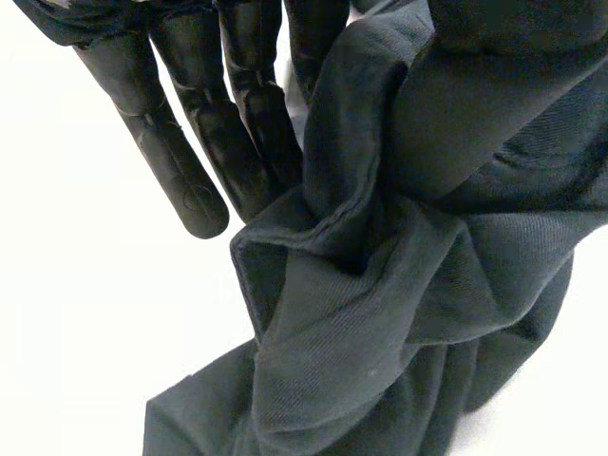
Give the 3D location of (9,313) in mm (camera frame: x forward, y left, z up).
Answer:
(498, 399, -110)

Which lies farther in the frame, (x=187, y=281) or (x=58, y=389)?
(x=187, y=281)

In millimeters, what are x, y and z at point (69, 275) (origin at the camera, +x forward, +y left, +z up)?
(544, 346, -64)

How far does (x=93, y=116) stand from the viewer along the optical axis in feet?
1.85

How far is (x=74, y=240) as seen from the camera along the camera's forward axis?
54.8cm

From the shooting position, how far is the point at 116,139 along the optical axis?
1.924 ft

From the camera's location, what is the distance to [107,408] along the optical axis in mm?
415

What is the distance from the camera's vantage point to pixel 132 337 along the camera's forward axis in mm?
558

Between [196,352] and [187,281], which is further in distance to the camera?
[187,281]

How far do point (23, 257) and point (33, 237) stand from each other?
0.03m

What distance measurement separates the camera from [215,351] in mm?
403

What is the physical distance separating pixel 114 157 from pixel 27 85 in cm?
14.1

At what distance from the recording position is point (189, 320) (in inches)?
19.80

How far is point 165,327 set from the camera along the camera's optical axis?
526mm

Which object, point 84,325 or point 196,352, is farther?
point 84,325

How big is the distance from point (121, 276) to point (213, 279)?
147mm

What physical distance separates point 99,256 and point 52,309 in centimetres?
9.4
